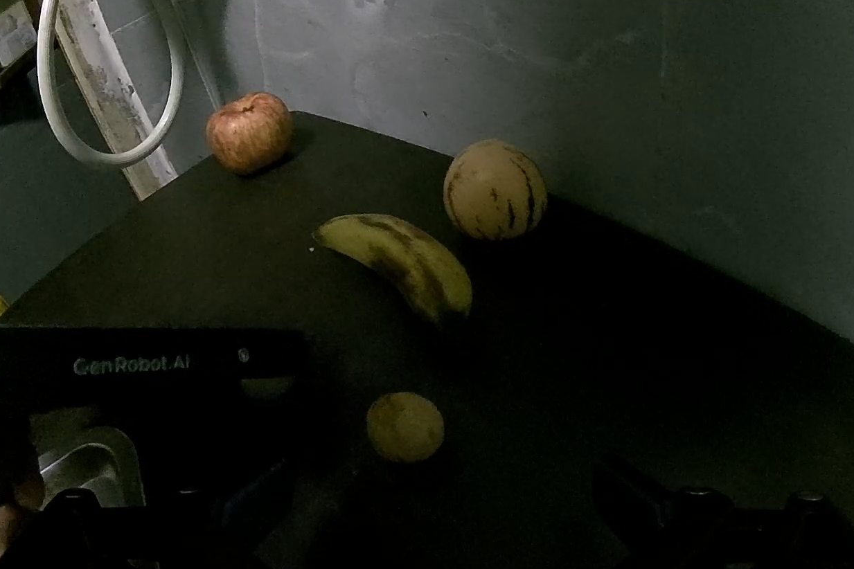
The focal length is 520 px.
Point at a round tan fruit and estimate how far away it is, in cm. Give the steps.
Position in the image: (496, 196)
Opposite edges: (444, 189), (546, 189)
Size in pixels = 546 - 444 = 102 px
Physical size ~ 5.1 cm
Depth = focal length * physical size / size in pixels = 520 * 5.1 / 102 = 26.0 cm
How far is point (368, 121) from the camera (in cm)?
38.7
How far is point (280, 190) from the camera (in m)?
0.352
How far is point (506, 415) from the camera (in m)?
0.204
